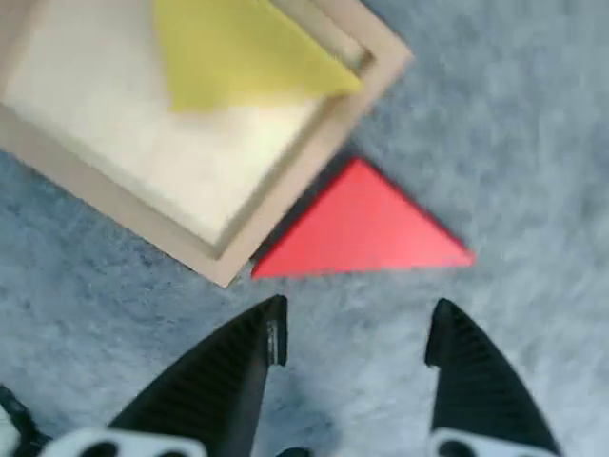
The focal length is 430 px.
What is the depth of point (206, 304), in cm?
20.0
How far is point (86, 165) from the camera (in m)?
0.174
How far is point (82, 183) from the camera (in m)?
0.174
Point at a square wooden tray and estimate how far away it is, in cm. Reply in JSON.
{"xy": [219, 254], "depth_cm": 18.3}
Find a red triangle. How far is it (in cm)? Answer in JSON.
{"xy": [363, 226], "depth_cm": 17.3}
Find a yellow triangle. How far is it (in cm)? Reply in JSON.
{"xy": [231, 51], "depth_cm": 14.4}
